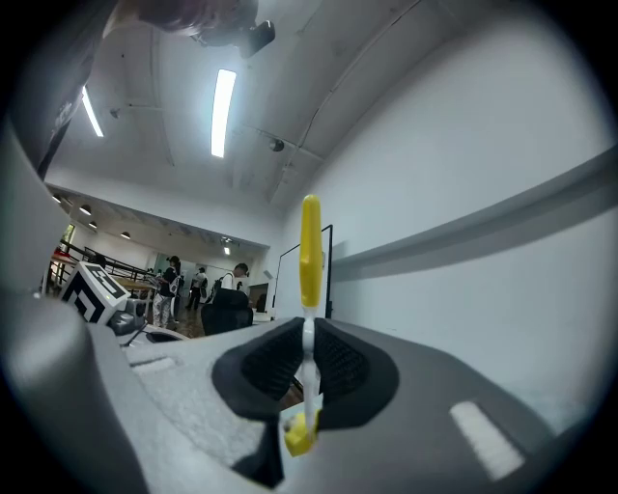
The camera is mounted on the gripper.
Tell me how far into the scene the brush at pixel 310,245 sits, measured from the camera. I'd estimate 0.3 ft.
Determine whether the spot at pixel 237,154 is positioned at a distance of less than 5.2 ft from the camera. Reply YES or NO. NO
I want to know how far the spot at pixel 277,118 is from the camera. Estimated at 5.3 ft.
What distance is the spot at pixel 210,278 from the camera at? 15.7 ft.
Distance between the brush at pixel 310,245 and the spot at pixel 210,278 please Estimated: 20.0 ft.
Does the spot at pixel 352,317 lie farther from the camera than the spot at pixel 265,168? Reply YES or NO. NO
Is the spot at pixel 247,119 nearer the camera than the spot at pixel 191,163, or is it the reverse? It's the spot at pixel 247,119.
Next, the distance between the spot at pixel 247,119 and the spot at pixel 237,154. Straight line: 2.5 ft.
